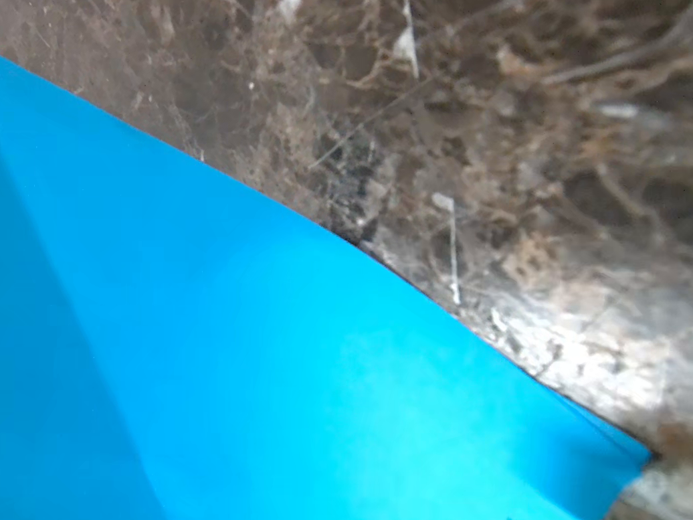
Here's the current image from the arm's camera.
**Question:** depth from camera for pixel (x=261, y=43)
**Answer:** The depth is 12.7 cm.

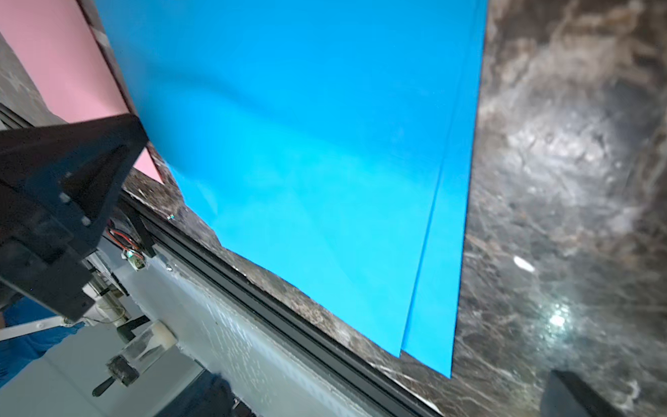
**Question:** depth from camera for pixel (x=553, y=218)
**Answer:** The depth is 8.8 cm.

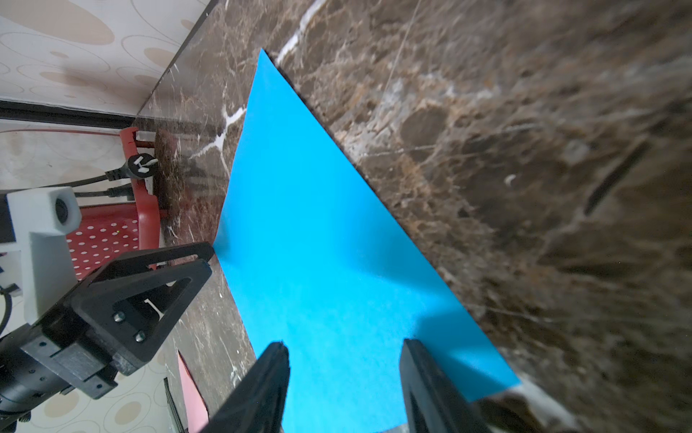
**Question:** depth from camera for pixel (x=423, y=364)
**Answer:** The depth is 8.0 cm.

